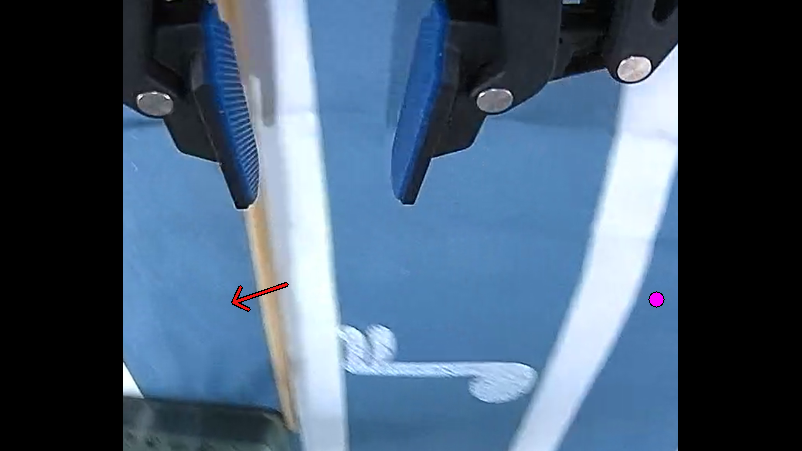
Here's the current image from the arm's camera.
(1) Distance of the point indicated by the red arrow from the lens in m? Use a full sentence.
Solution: The camera is separated from the point indicated by the red arrow by 0.203 m.
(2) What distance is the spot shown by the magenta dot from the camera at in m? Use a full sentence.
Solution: In camera coordinates, the spot shown by the magenta dot has a depth of 0.193 m.
